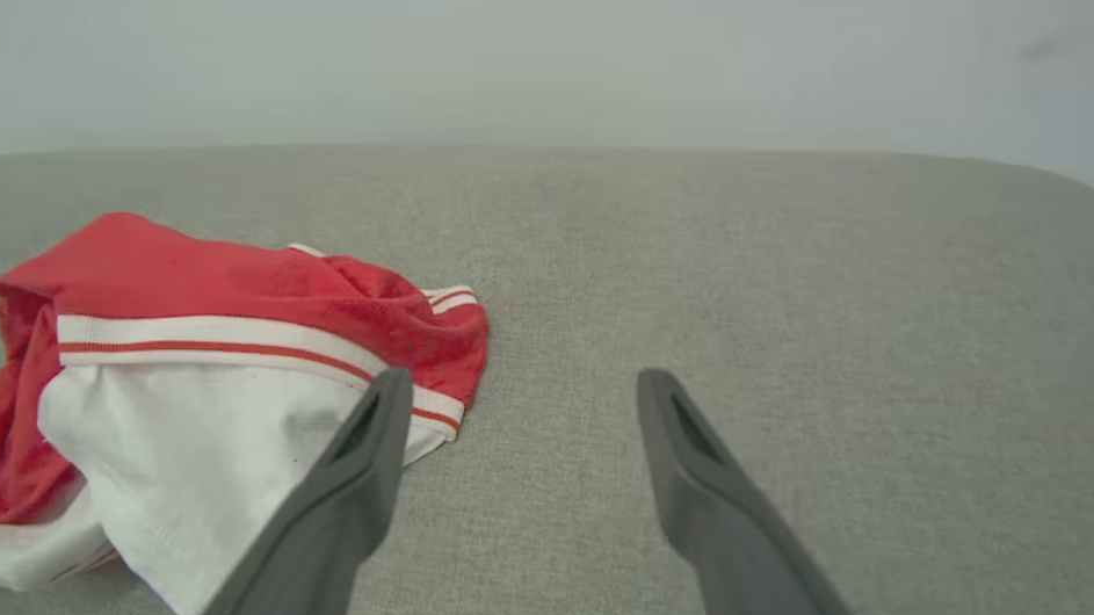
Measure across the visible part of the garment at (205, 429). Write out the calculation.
True size ~ 14.1 cm
Opposite edges: (172, 607), (240, 245)
Size in the image = sqrt((240 - 172)**2 + (607 - 245)**2) = 368 px
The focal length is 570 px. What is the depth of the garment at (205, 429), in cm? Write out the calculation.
Depth = focal length * true size / size in the image = 570 * 14.1 / 368 = 21.8 cm
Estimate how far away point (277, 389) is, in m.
0.204
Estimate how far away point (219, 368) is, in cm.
20.2
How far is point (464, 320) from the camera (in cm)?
27.2
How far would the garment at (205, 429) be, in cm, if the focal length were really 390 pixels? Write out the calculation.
Depth = focal length * true size / size in the image = 390 * 14.1 / 368 = 14.9 cm
